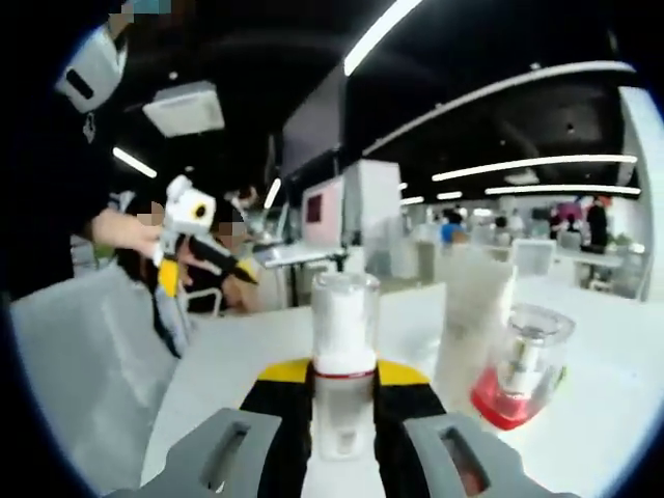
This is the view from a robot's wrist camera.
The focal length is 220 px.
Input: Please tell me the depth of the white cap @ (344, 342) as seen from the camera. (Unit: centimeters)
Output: 8.8
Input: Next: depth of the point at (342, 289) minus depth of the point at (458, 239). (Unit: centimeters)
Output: -262.7
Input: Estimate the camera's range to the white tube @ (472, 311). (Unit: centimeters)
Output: 10.9
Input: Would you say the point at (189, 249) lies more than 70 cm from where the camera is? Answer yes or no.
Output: No
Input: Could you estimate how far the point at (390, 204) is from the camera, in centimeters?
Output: 459.6
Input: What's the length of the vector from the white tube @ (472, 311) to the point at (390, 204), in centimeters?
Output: 473.8
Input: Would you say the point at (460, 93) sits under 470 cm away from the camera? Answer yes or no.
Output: Yes
